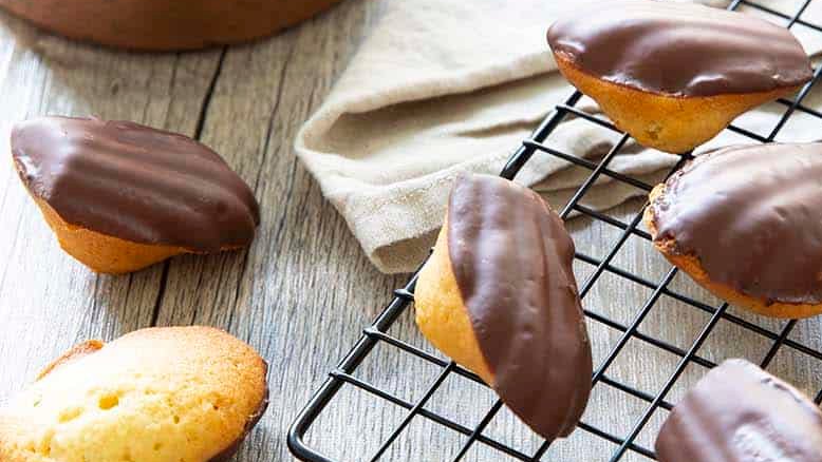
Q: pixel (291, 250) further from lens than the chocolate-dipped madeleine at (507, 301)
A: Yes.
Q: Pixel (690, 200) vs pixel (116, 51), which is nearer the lens?
A: Pixel (690, 200).
Q: 50 in — is pixel (549, 107) closer than that to the camera?
A: Yes.
Q: Quick check: how far is the chocolate-dipped madeleine at (507, 301) from pixel (690, 200) in inches?
A: About 2.4 in.
